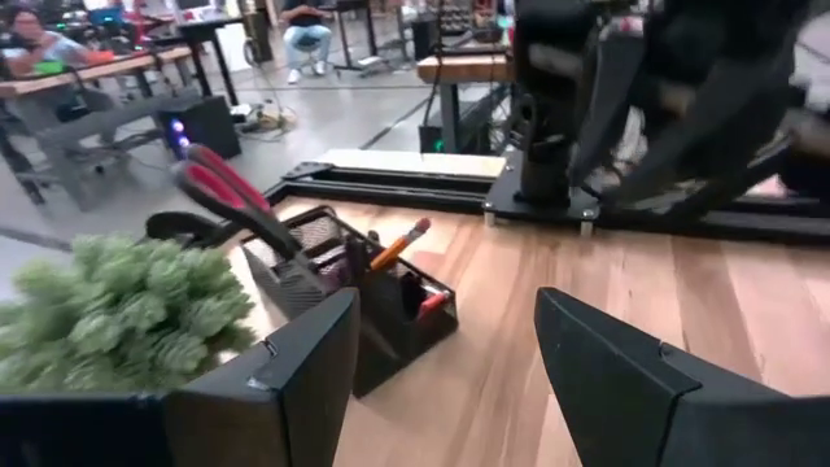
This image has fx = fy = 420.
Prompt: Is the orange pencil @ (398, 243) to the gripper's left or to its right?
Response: left

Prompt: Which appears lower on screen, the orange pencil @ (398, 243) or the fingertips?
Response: the fingertips

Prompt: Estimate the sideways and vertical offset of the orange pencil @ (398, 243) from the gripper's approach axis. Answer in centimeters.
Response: 2.3 cm to the left, 3.9 cm down

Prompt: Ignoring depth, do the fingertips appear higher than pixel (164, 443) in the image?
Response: yes

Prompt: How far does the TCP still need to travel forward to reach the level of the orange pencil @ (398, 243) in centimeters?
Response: about 15.3 cm

